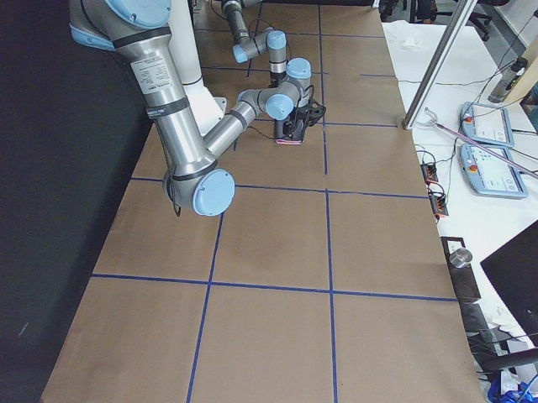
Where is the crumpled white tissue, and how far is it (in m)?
(409, 44), 2.037 m
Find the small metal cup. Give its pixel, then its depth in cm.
(460, 258), 107.8 cm
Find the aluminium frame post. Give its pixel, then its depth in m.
(459, 13), 1.020 m
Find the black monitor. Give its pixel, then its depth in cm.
(511, 270), 89.0 cm
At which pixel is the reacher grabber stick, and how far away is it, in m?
(434, 122), 1.595 m
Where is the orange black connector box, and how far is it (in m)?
(429, 170), 1.378 m
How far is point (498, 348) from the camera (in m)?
0.980
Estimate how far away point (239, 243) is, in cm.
110.7
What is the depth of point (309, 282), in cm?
102.4
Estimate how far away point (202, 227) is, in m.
1.145
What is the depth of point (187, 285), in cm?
101.6
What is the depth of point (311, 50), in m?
1.820
